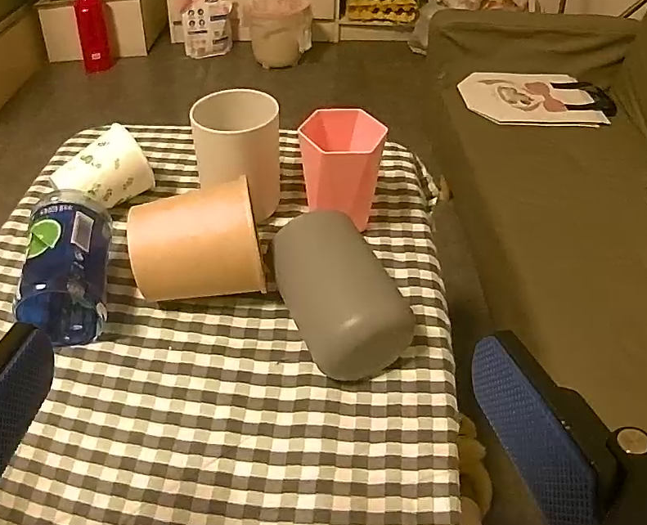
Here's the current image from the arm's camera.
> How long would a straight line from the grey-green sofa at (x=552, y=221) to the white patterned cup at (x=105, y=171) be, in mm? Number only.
676
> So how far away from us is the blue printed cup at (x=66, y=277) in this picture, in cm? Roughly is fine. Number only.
30
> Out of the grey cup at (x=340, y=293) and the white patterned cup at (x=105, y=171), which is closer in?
grey cup
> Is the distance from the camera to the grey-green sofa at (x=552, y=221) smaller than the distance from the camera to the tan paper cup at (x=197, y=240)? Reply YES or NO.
NO.
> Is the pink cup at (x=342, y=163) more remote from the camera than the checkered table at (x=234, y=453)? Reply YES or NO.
YES.
